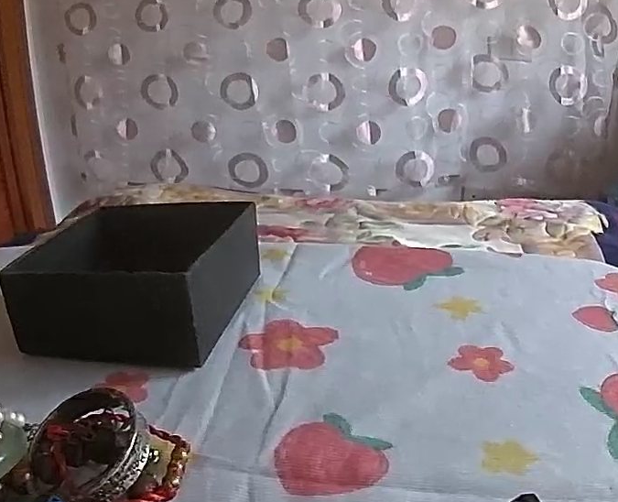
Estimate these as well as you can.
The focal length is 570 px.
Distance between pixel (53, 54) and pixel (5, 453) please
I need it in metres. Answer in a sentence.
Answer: The 3D distance between pixel (53, 54) and pixel (5, 453) comes to 2.361m.
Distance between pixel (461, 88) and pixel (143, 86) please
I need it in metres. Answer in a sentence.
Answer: The 3D distance between pixel (461, 88) and pixel (143, 86) comes to 1.239m.
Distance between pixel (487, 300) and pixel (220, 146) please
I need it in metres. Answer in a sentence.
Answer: The 3D distance between pixel (487, 300) and pixel (220, 146) comes to 1.977m.
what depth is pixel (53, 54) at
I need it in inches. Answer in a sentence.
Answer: The depth of pixel (53, 54) is 84.2in.
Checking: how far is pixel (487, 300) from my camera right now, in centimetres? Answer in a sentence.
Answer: Measured from the camera, pixel (487, 300) is 36.2cm away.
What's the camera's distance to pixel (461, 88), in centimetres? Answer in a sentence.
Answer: The camera is separated from pixel (461, 88) by 202.4cm.
